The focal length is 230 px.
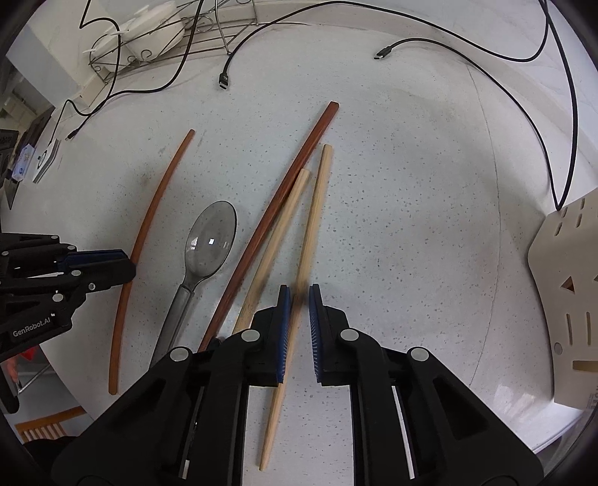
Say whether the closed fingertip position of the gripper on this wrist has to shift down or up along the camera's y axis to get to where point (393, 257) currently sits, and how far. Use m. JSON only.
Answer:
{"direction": "up", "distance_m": 0.024}

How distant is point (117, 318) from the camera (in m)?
0.136

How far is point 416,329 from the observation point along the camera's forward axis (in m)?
0.118

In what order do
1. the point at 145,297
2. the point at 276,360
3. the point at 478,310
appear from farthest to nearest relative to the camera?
the point at 145,297 → the point at 478,310 → the point at 276,360

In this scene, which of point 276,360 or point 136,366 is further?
point 136,366

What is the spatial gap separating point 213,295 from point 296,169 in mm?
97

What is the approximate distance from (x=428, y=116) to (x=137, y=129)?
29.0 centimetres

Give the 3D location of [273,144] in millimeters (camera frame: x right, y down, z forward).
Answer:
(-18, -67, 159)

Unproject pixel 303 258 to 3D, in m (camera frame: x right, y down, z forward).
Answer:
(0.003, 0.013, 0.134)

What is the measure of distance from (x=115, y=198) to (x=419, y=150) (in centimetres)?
26.7

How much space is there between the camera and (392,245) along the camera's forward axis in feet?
0.434

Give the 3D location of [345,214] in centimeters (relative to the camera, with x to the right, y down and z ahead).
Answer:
(3.0, -1.4, 14.0)

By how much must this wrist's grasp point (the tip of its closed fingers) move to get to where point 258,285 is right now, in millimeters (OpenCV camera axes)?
(-23, -8, 1)

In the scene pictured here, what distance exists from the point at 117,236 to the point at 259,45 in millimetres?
259

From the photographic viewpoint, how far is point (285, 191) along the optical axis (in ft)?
0.467

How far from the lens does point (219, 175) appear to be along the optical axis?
15.7cm

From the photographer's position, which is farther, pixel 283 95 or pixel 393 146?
pixel 283 95

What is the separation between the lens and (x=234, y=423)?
0.136ft

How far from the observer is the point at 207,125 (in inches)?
6.78

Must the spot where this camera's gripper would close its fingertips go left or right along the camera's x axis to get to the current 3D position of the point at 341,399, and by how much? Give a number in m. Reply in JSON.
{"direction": "right", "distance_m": 0.026}

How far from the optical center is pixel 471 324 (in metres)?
0.113

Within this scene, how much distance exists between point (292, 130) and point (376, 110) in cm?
7.1

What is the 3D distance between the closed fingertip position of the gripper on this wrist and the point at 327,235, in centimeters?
4.2

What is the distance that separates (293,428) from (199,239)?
0.450ft

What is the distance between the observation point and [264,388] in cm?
11.8

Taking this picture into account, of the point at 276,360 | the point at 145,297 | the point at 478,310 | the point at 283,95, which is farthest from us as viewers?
the point at 283,95

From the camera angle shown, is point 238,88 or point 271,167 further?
point 238,88
